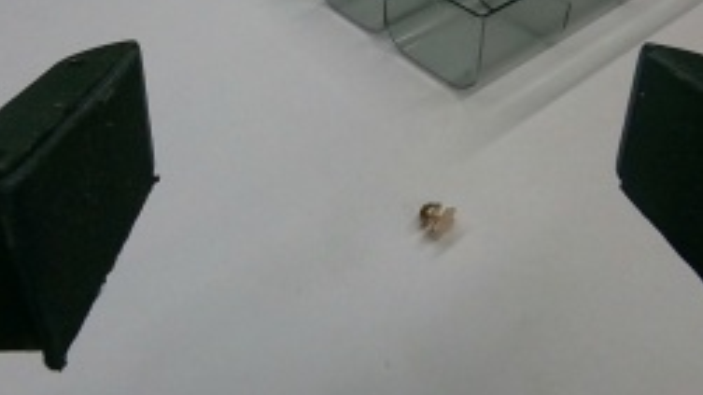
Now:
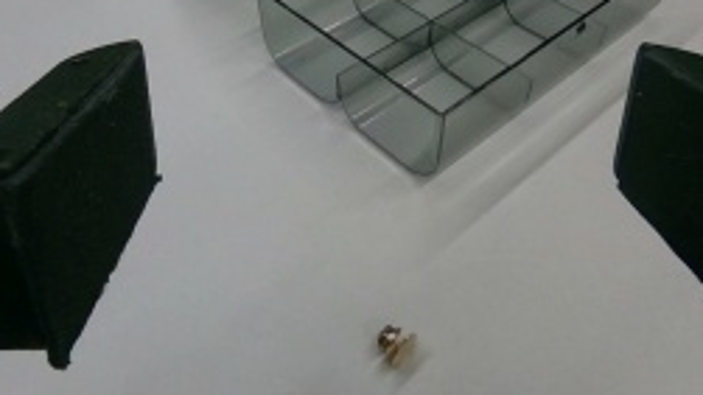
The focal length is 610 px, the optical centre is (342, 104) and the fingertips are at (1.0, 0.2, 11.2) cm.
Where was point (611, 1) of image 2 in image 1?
out of view
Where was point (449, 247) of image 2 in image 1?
[488, 147]
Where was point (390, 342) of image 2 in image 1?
[430, 215]
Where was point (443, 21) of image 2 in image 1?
out of view
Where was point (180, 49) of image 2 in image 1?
out of view
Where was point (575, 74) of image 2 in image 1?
[611, 13]
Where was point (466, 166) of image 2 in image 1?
[504, 84]
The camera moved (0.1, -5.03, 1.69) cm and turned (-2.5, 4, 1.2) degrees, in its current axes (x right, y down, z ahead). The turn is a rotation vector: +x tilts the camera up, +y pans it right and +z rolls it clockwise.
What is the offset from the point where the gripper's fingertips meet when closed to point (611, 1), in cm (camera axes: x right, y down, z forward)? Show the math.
In image 1: out of view, so can't triangulate
Estimated depth: about 28.3 cm
Right of the camera = (x - centre x) * depth / focal length = (611 - 342) * 28.3 / 610 = 12.5 cm
Down from the camera = (y - centre y) * depth / focal length = (1 - 104) * 28.3 / 610 = -4.8 cm
From the fingertips = (right, down, depth) - fingertips = (12.5, -4.8, 28.3) - (1.0, 0.2, 11.2) = (11.5, -5.0, 17.1) cm
Between the fingers? no
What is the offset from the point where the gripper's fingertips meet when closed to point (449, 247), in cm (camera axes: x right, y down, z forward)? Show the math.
In image 1: (488, 147)
Lens distortion: small
With the camera's turn undone = (488, 147) rotated by (2.5, -4, -1.2) degrees = (444, 117)
Parallax in y = 117 - 247 = -130 px
Pixels from centre = 117 - 104 = 13 px
Depth = (focal length * move down - pixels from centre * move ahead) / parallax = (610 * (-5.03) - 13 * 1.69) / (-130) = (-3068.3 - 21.97) / (-130) = -3090.27 / (-130) = 23.8 cm
Right of the camera = (x - centre x) * depth / focal length = (449 - 342) * 23.8 / 610 = 4.2 cm
Down from the camera = (y - centre y) * depth / focal length = (247 - 104) * 23.8 / 610 = 5.6 cm
From the fingertips = (right, down, depth) - fingertips = (4.2, 5.6, 23.8) - (1.0, 0.2, 11.2) = (3.2, 5.4, 12.6) cm
Between the fingers? no
